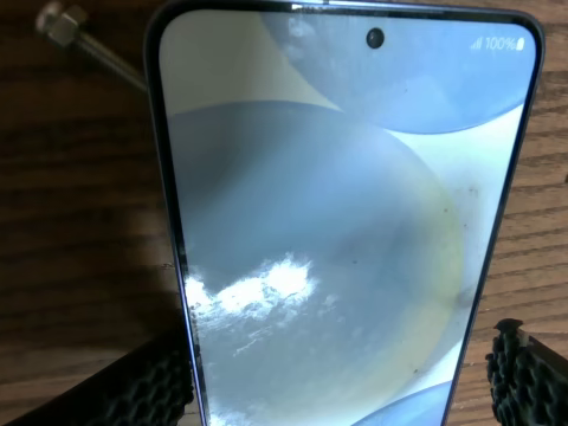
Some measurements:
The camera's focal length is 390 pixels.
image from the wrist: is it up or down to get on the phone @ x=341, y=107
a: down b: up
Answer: b: up
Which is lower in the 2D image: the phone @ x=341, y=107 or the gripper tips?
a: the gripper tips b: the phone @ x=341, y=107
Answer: a: the gripper tips
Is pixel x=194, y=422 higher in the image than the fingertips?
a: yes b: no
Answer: b: no
